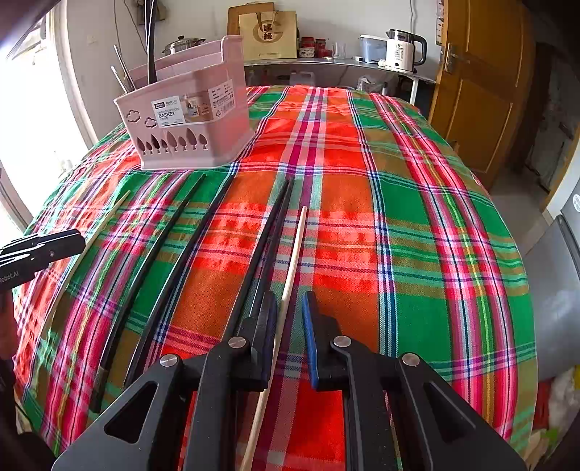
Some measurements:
- proximity winner the spot at (313, 392) vs the spot at (256, 282): The spot at (313, 392)
- larger camera distance the spot at (278, 76) or the spot at (238, 90): The spot at (278, 76)
- the spot at (448, 120) depth value: 34.3 inches
- true distance the spot at (419, 282) to the spot at (278, 76): 58.4 inches
- camera depth of the spot at (205, 109): 6.7 inches
- the spot at (419, 282) camera range: 5.0 inches
